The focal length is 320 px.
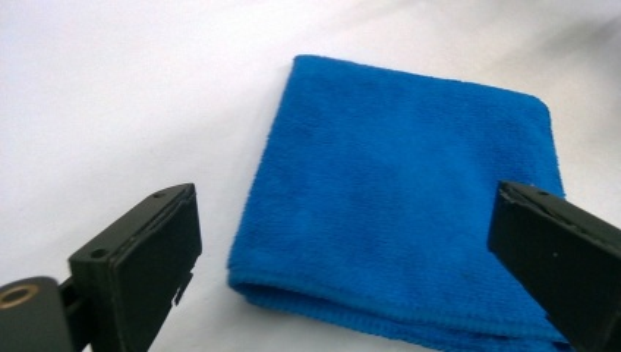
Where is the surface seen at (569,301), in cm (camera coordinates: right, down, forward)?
(5.6, 2.7, 6.9)

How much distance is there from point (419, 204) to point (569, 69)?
207 mm

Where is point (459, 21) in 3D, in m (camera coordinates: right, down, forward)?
(0.127, -0.133, 0.272)

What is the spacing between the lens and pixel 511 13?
289 mm

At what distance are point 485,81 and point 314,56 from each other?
0.131 meters

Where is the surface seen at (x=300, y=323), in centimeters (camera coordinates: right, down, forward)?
(-0.4, 6.2, 13.5)

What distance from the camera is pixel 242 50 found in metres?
0.220

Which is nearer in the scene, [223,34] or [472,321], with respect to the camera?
[472,321]

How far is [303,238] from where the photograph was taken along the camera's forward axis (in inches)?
5.48

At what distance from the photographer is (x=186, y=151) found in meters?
0.172

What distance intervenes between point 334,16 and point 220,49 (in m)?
0.097

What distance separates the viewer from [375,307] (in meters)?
0.128

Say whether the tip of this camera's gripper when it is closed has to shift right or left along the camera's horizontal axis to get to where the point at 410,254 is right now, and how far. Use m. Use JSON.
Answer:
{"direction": "right", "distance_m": 0.035}

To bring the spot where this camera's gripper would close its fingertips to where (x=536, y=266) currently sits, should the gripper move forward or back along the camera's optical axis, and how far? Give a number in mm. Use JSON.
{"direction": "back", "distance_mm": 38}

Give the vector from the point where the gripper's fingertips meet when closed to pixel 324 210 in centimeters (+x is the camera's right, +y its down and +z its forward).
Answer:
(-0.3, 0.9, 3.5)

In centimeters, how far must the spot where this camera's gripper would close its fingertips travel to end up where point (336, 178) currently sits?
4.7

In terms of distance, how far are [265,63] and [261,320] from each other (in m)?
0.160

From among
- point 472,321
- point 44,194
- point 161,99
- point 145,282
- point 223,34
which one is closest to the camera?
point 145,282

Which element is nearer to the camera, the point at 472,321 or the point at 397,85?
the point at 472,321

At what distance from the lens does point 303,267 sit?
0.131 m

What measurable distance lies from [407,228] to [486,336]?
5.4cm

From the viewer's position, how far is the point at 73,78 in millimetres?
190

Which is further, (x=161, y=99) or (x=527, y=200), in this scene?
(x=161, y=99)

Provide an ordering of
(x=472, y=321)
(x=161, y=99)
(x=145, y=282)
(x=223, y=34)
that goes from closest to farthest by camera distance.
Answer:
(x=145, y=282), (x=472, y=321), (x=161, y=99), (x=223, y=34)

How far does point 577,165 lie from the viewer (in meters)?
0.201

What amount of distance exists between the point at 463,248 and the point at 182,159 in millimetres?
148

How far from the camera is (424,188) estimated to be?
163mm
